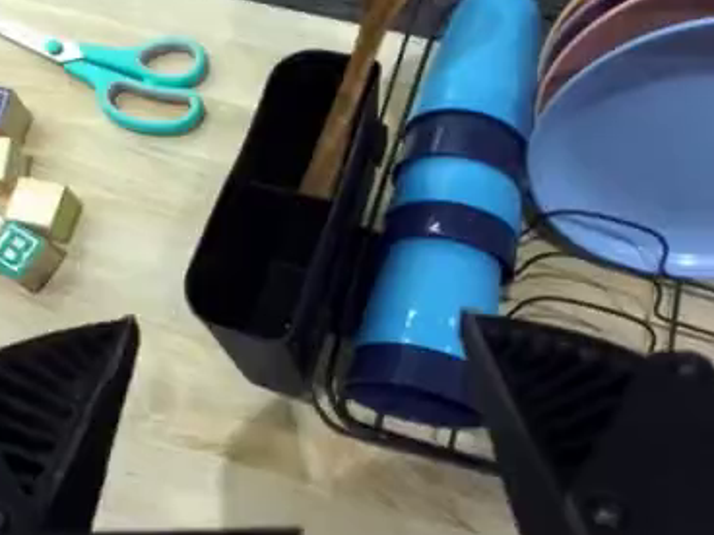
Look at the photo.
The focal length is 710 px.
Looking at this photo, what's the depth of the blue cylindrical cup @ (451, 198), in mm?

369 mm.

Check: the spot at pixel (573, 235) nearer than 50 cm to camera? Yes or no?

Yes.

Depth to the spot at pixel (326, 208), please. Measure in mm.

339 mm.

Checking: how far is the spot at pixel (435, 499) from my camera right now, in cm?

40.7 cm.

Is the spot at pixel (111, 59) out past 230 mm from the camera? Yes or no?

Yes.

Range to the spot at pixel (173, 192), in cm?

46.2 cm.

